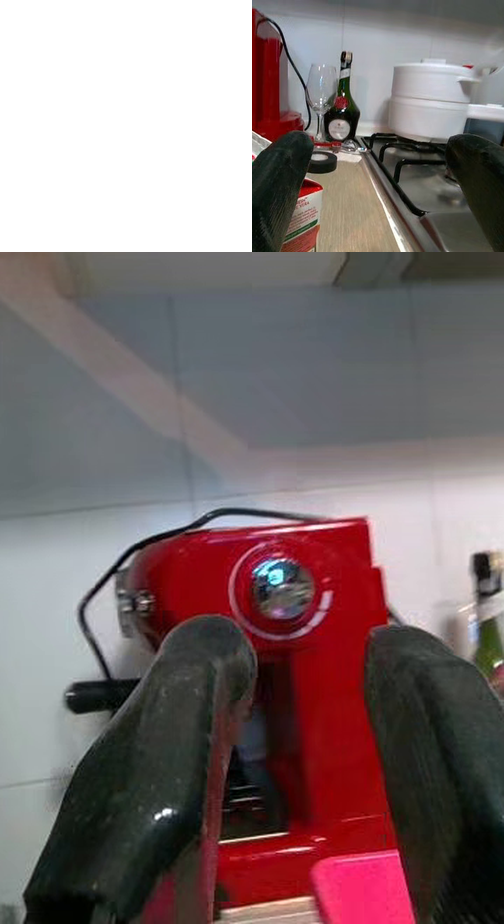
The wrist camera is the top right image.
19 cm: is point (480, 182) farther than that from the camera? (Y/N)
N
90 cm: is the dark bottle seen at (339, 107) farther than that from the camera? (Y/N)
N
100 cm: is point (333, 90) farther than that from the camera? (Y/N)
N
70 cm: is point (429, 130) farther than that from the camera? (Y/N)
N
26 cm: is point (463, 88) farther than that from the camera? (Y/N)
Y
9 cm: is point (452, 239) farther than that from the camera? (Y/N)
Y
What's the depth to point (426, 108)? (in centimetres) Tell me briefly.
Looks like 46.5 cm.
